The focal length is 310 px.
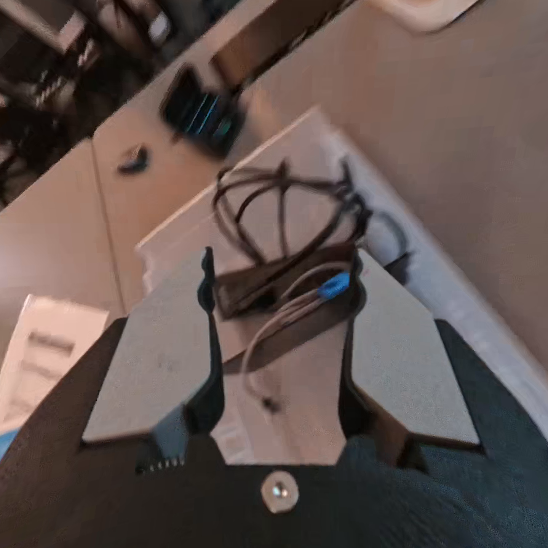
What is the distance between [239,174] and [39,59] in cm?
209.0

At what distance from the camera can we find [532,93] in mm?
280

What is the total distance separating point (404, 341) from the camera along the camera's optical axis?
0.268 feet

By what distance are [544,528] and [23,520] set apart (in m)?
0.084

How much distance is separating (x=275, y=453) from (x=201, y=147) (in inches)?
14.62

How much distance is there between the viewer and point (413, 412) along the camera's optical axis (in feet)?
0.211

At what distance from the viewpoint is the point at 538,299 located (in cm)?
23.7

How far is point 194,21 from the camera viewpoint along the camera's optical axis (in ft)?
6.456

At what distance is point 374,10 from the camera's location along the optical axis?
389mm

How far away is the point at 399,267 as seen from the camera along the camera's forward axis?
0.750 ft

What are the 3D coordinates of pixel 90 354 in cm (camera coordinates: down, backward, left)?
(2.1, -8.0, 4.7)

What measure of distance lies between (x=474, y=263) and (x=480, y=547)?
26.9cm

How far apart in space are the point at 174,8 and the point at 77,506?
2.819 metres

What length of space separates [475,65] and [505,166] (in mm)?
124

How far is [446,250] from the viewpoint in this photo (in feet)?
0.907

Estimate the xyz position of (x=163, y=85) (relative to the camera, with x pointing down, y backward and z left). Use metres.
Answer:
(-0.327, -0.544, 0.190)

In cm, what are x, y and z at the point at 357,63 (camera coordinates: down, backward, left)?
(-25.8, -37.7, -10.4)

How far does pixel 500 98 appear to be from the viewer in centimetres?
29.2
